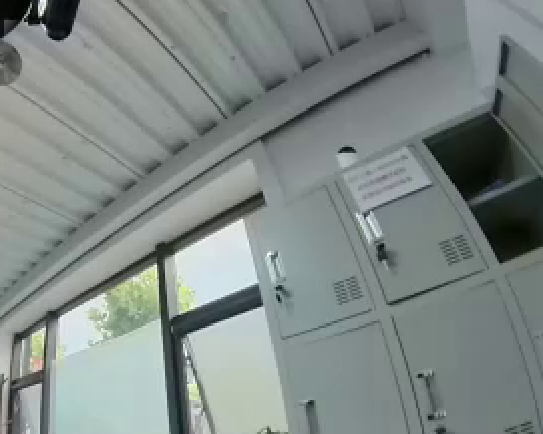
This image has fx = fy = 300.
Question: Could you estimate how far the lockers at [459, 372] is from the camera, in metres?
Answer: It's 0.63 metres away.

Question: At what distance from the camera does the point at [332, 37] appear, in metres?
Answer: Around 1.83 metres.

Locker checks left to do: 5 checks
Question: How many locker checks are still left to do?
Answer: There are 5 checks left to do.

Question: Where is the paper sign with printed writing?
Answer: The paper sign is on the front of an upper locker door, near its top.

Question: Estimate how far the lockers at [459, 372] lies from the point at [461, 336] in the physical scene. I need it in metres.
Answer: About 0.08 metres.

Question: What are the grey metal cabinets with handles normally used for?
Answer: They are lockers, normally used for storing belongings securely.

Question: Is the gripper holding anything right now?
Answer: No, nothing can be seen being held by a gripper in this view.

